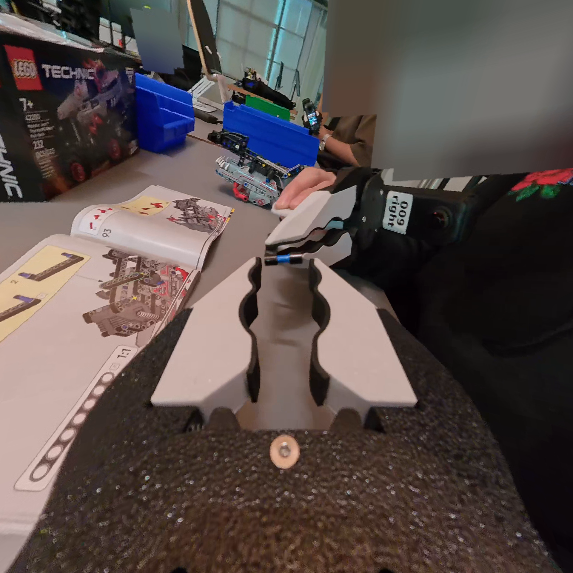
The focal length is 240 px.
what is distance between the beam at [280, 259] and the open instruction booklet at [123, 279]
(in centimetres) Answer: The vector from the beam at [280, 259] to the open instruction booklet at [123, 279] has a length of 14.8 cm.
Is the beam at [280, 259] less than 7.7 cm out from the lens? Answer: no
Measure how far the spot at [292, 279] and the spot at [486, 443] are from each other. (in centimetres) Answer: Measured in 3D, the distance from the spot at [292, 279] to the spot at [486, 443] is 25.4 cm.
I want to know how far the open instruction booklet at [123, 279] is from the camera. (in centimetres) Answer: The camera is separated from the open instruction booklet at [123, 279] by 20.8 cm.
